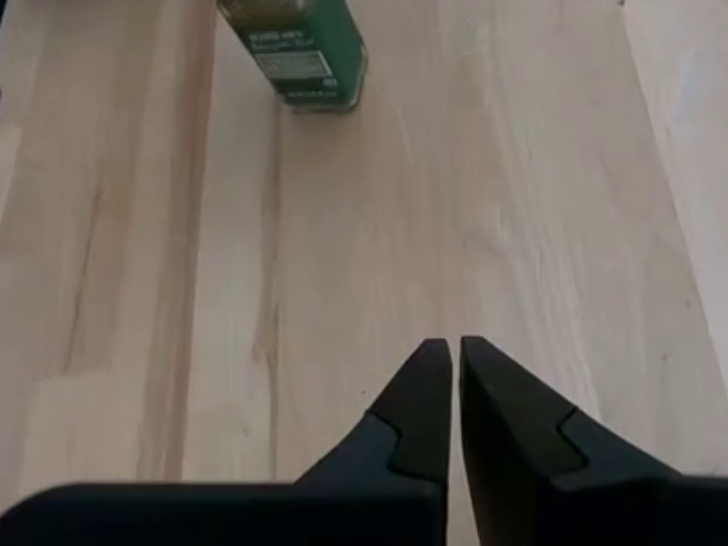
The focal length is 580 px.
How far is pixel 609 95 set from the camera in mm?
271

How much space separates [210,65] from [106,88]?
7.6 centimetres

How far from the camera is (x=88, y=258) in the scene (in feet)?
1.099

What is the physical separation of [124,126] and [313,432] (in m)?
0.230

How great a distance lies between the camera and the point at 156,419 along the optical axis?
286 mm

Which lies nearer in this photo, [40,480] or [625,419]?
[625,419]

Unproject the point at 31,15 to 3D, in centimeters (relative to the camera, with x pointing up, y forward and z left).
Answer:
(19.2, 43.4, 24.7)

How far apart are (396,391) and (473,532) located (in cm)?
17.3

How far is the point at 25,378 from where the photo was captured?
0.319 m

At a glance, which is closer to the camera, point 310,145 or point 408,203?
point 408,203

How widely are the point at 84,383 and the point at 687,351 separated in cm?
28.6

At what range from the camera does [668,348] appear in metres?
0.226

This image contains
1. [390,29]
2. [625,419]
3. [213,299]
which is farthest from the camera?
[390,29]

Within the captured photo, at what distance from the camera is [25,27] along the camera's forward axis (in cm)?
43.1

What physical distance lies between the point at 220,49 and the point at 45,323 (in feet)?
0.628

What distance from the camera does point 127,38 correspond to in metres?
0.392

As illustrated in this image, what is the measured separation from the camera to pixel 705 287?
0.229m

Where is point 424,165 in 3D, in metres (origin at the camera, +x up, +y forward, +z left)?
(0.054, 0.289, -0.031)

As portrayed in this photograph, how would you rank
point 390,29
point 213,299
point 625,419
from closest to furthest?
point 625,419
point 213,299
point 390,29

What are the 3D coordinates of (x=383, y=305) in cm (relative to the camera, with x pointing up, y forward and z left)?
(-1.5, 27.0, -1.0)

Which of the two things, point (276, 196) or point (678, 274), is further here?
point (276, 196)

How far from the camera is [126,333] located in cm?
30.9

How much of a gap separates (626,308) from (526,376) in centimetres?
17.3
